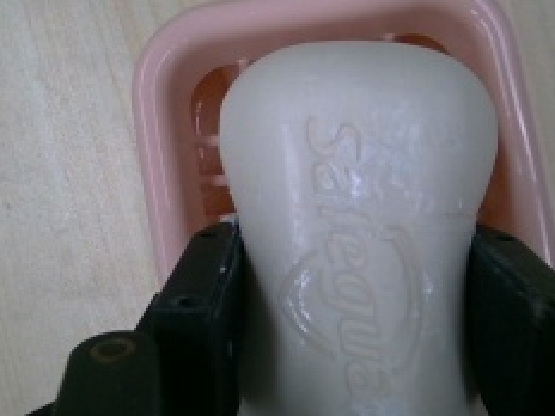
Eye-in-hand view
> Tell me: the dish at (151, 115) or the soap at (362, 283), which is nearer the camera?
The soap
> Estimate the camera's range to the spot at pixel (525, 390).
6.4 cm
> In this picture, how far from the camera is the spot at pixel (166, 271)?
10.3 cm
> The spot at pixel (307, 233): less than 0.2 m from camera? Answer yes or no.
Yes
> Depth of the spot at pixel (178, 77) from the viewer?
11.1 cm
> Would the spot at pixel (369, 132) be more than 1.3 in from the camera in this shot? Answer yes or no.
Yes
